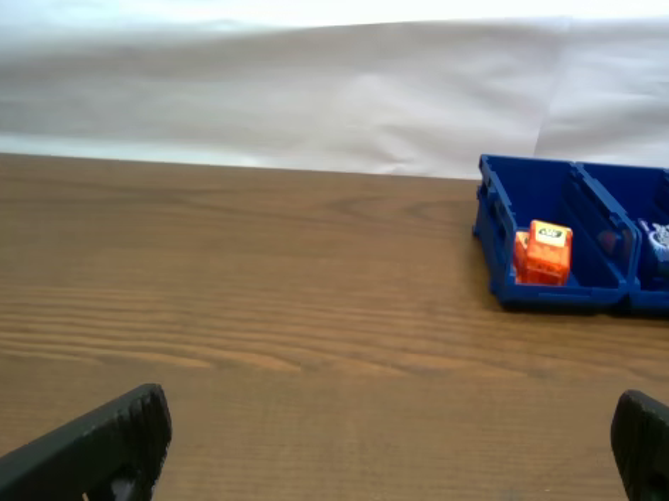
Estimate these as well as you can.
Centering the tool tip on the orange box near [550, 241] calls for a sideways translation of 12.8cm to the right.
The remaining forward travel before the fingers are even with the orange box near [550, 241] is 29.8cm.
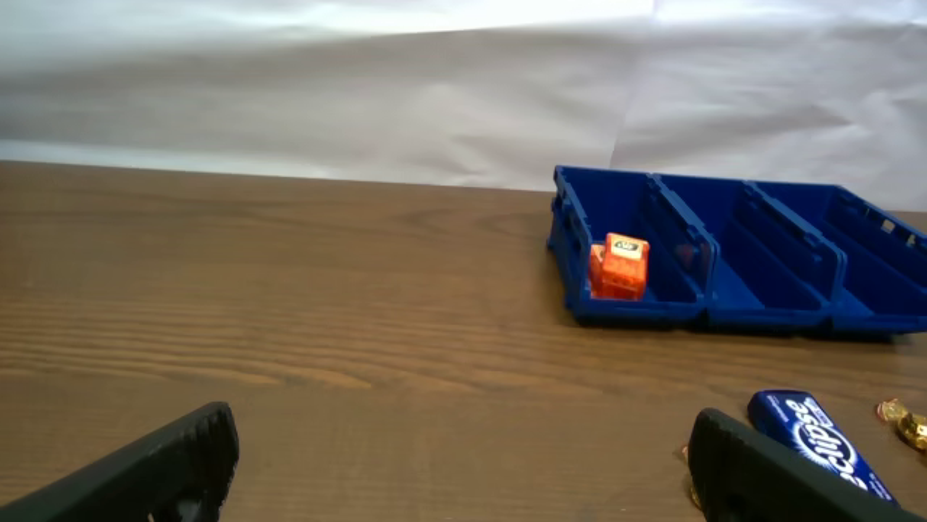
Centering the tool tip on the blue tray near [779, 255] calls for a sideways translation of 27.1cm to the right.
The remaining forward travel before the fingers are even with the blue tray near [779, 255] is 32.2cm.
